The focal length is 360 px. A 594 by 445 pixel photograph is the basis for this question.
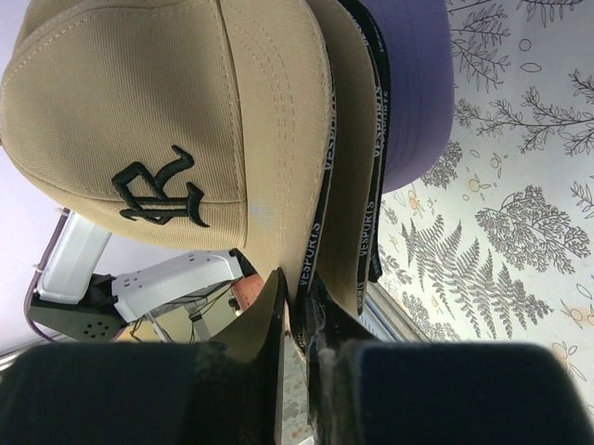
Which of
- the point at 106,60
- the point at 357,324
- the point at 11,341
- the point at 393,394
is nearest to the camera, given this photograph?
the point at 393,394

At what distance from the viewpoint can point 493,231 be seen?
242 millimetres

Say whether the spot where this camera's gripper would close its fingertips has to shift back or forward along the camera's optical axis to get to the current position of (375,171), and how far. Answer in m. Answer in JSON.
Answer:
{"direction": "back", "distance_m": 0.035}

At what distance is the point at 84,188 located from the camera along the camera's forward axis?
17.3 centimetres

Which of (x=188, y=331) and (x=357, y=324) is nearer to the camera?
(x=357, y=324)

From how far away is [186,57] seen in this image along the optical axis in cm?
15.7

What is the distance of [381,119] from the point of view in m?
0.111

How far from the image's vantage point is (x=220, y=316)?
1.047 metres

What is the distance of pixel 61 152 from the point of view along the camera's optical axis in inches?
6.66

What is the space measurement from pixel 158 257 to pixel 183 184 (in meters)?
0.768

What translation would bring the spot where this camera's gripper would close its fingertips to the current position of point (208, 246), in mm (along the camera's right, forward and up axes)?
(-48, 43, 8)

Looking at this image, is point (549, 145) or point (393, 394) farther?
point (549, 145)

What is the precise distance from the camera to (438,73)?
14.7 cm

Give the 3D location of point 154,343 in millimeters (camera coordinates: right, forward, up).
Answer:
(-14, 35, -11)

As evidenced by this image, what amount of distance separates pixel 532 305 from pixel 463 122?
126 mm

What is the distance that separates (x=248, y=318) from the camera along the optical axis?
0.090 m

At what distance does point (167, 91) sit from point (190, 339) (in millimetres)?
945

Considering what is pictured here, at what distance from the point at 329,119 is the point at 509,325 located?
0.231 m

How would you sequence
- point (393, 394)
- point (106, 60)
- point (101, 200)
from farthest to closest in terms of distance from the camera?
1. point (101, 200)
2. point (106, 60)
3. point (393, 394)

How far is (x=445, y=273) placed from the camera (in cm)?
31.2

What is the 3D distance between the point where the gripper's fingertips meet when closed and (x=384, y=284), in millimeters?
319

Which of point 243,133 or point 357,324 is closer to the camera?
point 357,324

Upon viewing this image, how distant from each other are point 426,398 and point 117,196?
17.5 cm

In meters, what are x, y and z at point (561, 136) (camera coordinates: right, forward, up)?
(0.128, 0.176, 0.044)

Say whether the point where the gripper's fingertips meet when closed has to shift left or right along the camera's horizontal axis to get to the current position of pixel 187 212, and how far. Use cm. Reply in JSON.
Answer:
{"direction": "left", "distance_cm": 5.4}

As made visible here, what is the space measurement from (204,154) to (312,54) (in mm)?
77

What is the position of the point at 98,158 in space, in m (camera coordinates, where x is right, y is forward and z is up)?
(-0.094, 0.168, 0.032)
